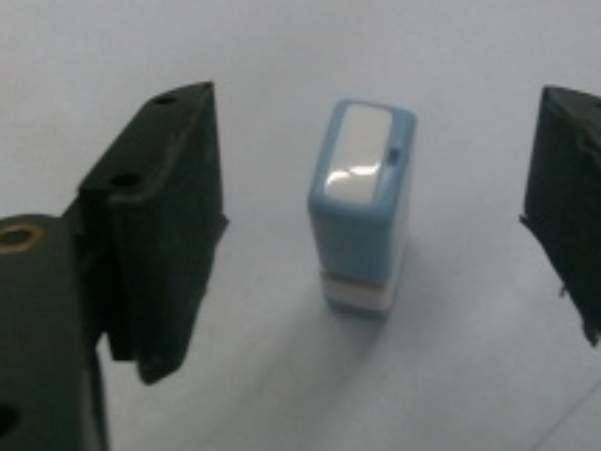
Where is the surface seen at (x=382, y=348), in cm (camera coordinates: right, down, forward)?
(1.9, 2.8, 14.2)

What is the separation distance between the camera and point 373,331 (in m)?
0.144

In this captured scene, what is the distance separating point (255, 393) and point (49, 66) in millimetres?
117

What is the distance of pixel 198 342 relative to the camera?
0.484 feet

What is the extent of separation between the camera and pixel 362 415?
5.40 inches

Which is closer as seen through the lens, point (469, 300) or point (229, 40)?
point (469, 300)

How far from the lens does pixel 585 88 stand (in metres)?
0.162

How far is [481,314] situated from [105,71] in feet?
0.415

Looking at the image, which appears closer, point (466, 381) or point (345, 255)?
point (345, 255)

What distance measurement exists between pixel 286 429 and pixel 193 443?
0.021 m

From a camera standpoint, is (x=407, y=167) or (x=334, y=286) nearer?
(x=407, y=167)

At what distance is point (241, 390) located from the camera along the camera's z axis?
14.2 centimetres

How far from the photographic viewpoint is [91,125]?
0.175 m

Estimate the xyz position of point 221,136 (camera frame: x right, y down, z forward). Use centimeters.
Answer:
(-2.1, -2.5, 16.9)

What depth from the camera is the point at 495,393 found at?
0.445ft

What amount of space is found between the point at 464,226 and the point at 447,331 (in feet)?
0.087

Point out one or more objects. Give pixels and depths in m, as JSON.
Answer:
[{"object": "stamp", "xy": [362, 201], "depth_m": 0.093}]

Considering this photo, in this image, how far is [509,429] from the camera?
0.132m
